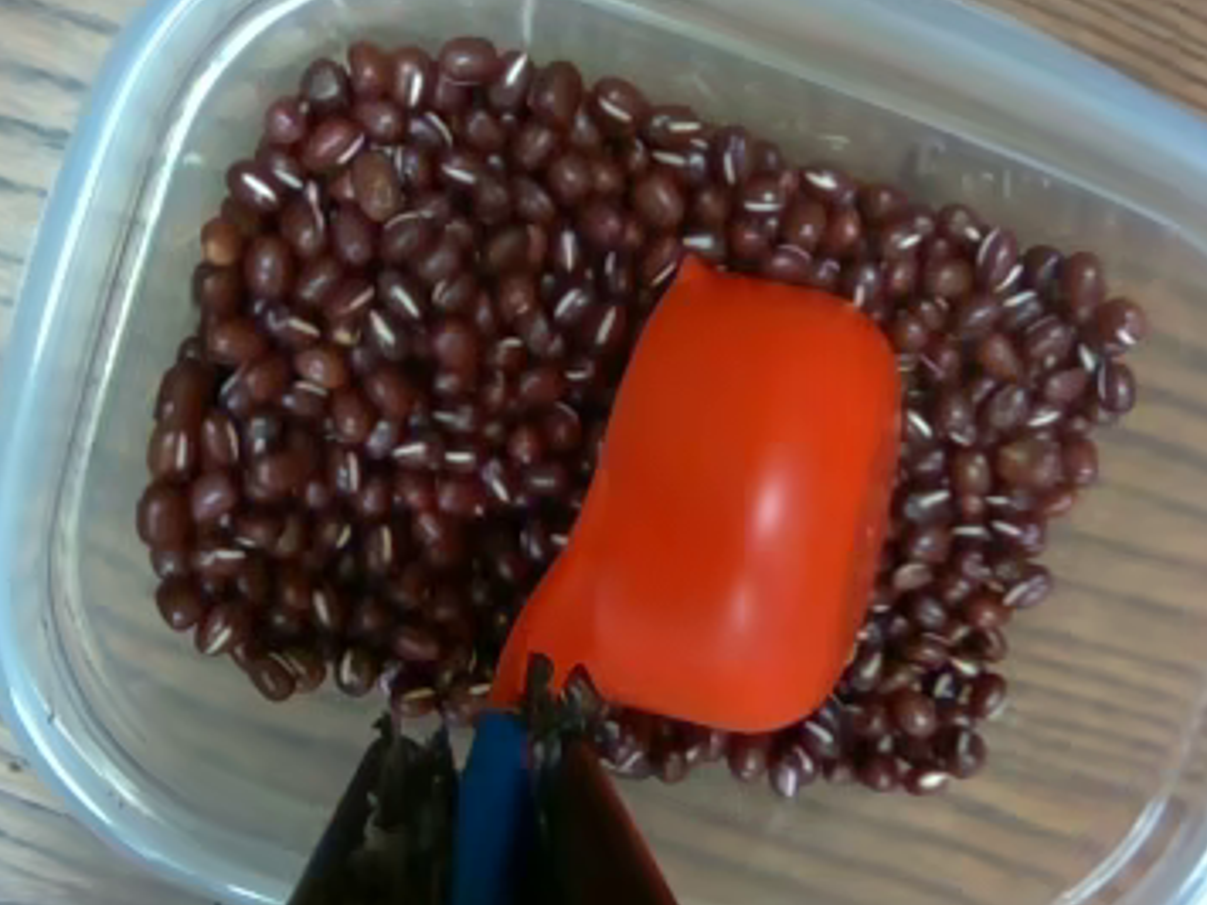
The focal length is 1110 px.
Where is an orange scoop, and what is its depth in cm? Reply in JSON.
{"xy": [698, 603], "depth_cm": 13.0}
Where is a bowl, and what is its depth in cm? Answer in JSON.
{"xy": [1021, 893], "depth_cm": 21.8}
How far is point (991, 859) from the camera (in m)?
0.21
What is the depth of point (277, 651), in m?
0.15
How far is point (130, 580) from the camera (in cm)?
18.4
